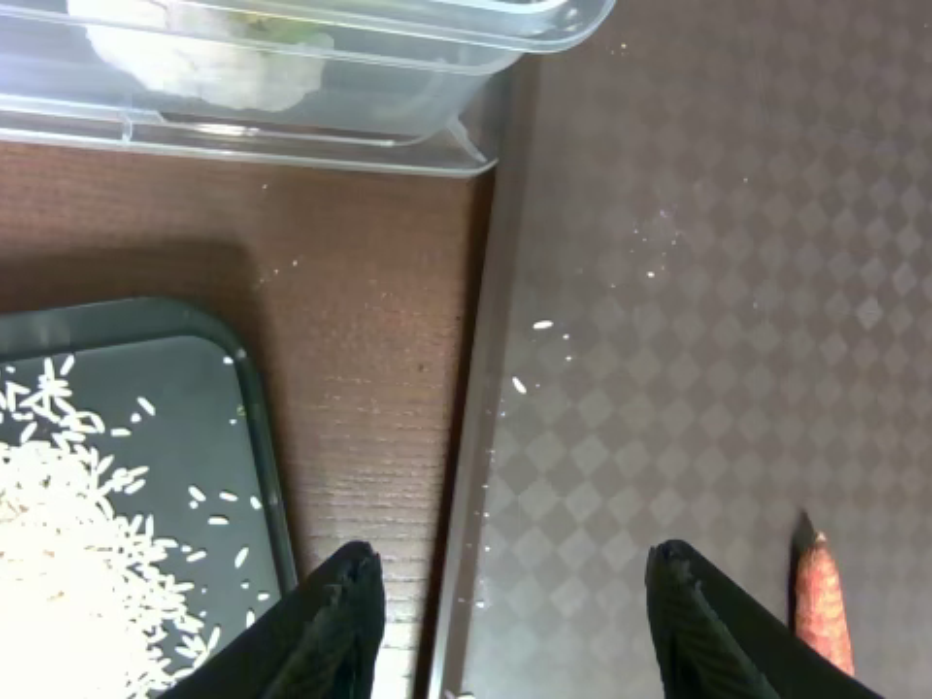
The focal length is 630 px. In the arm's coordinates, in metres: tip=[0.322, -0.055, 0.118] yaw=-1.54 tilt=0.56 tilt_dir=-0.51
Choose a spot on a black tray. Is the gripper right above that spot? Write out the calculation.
Black tray: pixel (152, 350)
Spot straight below the gripper: (391, 454)
Error right in the picture ~ -0.074 m
Error up in the picture ~ 0.034 m
Picture right, in the arm's axes = (cos(yaw), sin(yaw)) = (cos(-1.54), sin(-1.54)) = (0.031, -1.000)
Picture up, in the arm's axes = (-sin(yaw), cos(yaw)) = (1.000, 0.031)
Move = error right * picture right + error up * picture up = -0.074 * (0.031, -1.000) + 0.034 * (1.000, 0.031) = (0.032, 0.075) m
Target = tip + move = (0.322, -0.055) + (0.032, 0.075) = (0.354, 0.020) m
Length of the move = sqrt(0.032**2 + 0.075**2) = 0.082 m
Lined up (within 0.02 m)? 0.082 >= 0.02, so no
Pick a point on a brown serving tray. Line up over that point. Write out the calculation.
Brown serving tray: pixel (800, 243)
Spot straight below the gripper: (391, 454)
Error right in the picture ~ 0.168 m
Error up in the picture ~ 0.083 m
Picture right, in the arm's axes = (cos(yaw), sin(yaw)) = (cos(-1.54), sin(-1.54)) = (0.031, -1.000)
Picture up, in the arm's axes = (-sin(yaw), cos(yaw)) = (1.000, 0.031)
Move = error right * picture right + error up * picture up = 0.168 * (0.031, -1.000) + 0.083 * (1.000, 0.031) = (0.088, -0.165) m
Target = tip + move = (0.322, -0.055) + (0.088, -0.165) = (0.410, -0.220) m
Length of the move = sqrt(0.088**2 + (-0.165)**2) = 0.187 m
Lined up before the move (within 0.02 m)? 0.187 >= 0.02, so no
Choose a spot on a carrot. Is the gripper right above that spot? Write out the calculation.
Carrot: pixel (822, 628)
Spot straight below the gripper: (391, 454)
Error right in the picture ~ 0.166 m
Error up in the picture ~ -0.071 m
Picture right, in the arm's axes = (cos(yaw), sin(yaw)) = (cos(-1.54), sin(-1.54)) = (0.031, -1.000)
Picture up, in the arm's axes = (-sin(yaw), cos(yaw)) = (1.000, 0.031)
Move = error right * picture right + error up * picture up = 0.166 * (0.031, -1.000) + (-0.071) * (1.000, 0.031) = (-0.066, -0.168) m
Target = tip + move = (0.322, -0.055) + (-0.066, -0.168) = (0.256, -0.223) m
Length of the move = sqrt((-0.066)**2 + (-0.168)**2) = 0.180 m
Lined up (within 0.02 m)? 0.180 >= 0.02, so no
